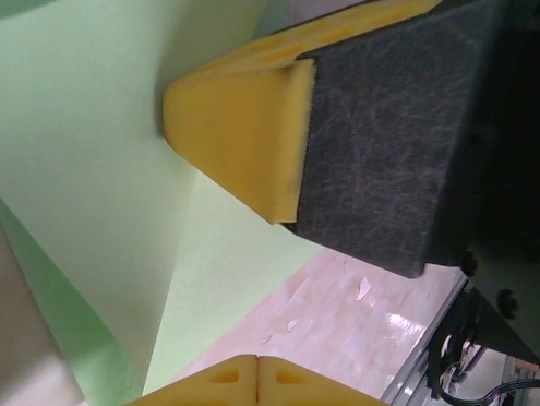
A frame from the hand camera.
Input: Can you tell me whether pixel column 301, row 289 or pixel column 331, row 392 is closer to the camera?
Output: Pixel column 331, row 392 is in front.
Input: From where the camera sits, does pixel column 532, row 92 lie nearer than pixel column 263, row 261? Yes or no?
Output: yes
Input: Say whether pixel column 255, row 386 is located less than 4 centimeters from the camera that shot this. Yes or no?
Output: no
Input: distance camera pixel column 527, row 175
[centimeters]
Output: Close to 9.4 centimeters.
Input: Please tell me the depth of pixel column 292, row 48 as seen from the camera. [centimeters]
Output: Pixel column 292, row 48 sits about 9.4 centimeters away.
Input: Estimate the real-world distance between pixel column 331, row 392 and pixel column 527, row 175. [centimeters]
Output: Estimated: 6.2 centimeters.
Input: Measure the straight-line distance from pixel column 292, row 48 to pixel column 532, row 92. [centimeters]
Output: Just about 5.0 centimeters.
